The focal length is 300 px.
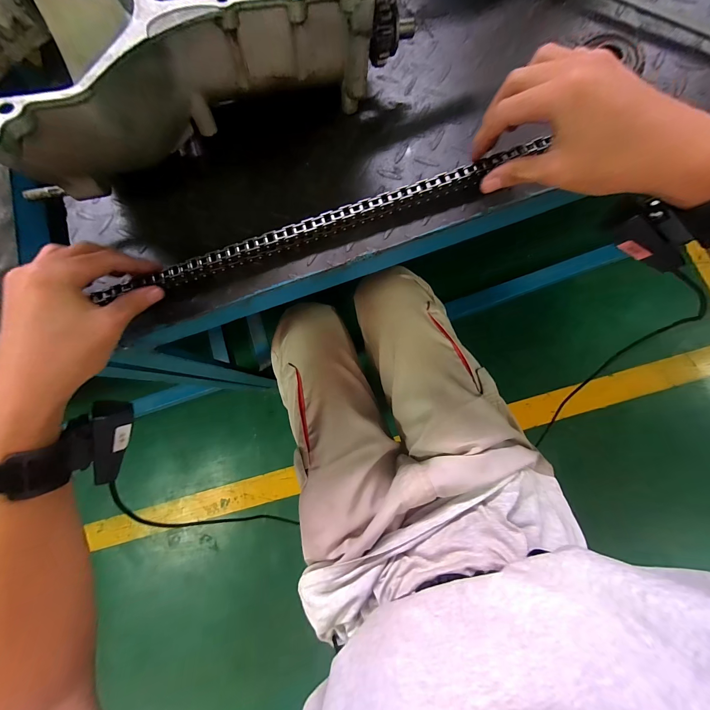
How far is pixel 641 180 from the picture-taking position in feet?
0.690

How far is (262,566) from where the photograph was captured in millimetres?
901

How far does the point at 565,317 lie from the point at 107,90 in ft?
3.494

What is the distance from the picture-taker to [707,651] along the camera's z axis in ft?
0.626

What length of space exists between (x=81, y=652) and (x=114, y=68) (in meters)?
0.445

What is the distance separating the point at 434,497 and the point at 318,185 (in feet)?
1.315

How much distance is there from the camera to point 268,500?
0.920 m

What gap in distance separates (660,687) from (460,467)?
23.2 cm

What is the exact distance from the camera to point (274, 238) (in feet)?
0.944

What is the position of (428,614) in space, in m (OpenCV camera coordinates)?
(0.077, 0.273, 0.318)

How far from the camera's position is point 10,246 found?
0.320 metres

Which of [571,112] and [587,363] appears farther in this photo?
[587,363]

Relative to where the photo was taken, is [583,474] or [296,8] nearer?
[296,8]

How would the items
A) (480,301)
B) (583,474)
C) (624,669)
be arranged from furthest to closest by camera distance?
(583,474)
(480,301)
(624,669)

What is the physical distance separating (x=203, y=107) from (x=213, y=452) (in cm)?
90.0

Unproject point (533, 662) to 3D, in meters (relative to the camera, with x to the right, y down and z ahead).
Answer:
(0.145, 0.250, 0.245)

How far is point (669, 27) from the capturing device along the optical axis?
309 mm

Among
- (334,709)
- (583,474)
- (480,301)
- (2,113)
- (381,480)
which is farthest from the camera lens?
(583,474)

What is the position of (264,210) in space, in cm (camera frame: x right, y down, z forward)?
(-9.4, -15.1, 31.5)

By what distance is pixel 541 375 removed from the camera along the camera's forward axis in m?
0.947

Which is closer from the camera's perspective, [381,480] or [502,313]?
[381,480]

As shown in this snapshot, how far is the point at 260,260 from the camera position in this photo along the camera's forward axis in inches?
11.69

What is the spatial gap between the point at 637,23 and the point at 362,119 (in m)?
0.303
